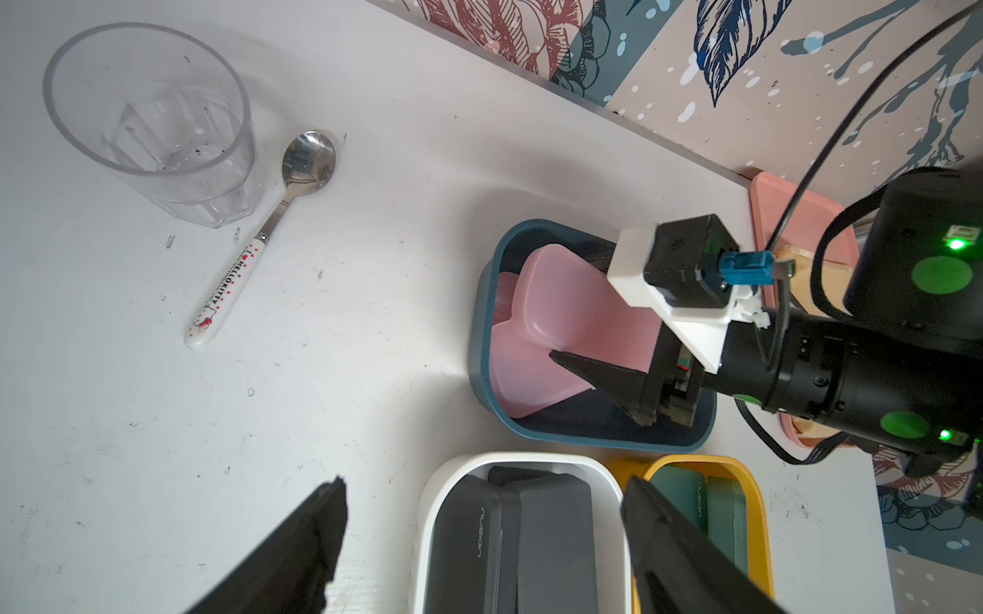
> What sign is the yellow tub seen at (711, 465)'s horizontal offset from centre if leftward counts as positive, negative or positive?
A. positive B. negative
B
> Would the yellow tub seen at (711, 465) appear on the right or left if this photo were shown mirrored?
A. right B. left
B
